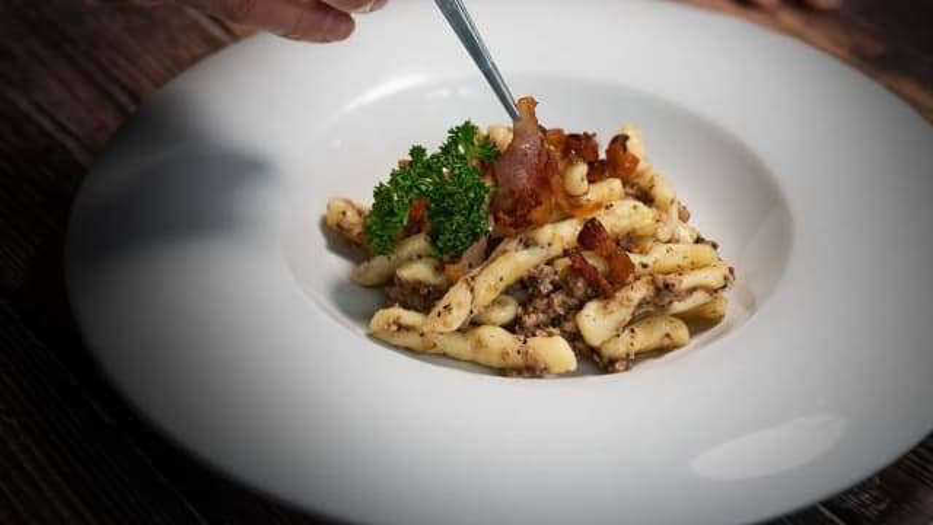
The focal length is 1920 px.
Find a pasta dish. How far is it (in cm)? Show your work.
Position in the image: (532, 253)
Endpoints: (325, 223), (731, 273)
Size in the image = √((731 - 325)² + (273 - 223)²) = 409 px
True size ≈ 12.6 cm
Depth = focal length · true size / size in the image = 1920 · 12.6 / 409 = 59.1 cm
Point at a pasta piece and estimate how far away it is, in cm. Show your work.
Position in the image: (526, 258)
Endpoints: (424, 325), (640, 203)
Size in the image = √((640 - 424)² + (325 - 203)²) = 248 px
True size ≈ 7.5 cm
Depth = focal length · true size / size in the image = 1920 · 7.5 / 248 = 58.1 cm
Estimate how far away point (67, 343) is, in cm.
58.5
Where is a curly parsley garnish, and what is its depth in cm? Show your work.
Position in the image: (439, 193)
Endpoints: (371, 248), (494, 146)
Size in the image = √((494 - 371)² + (248 - 146)²) = 160 px
True size ≈ 5.0 cm
Depth = focal length · true size / size in the image = 1920 · 5.0 / 160 = 60.0 cm
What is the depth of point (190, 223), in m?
0.591
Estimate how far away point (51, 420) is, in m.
0.557
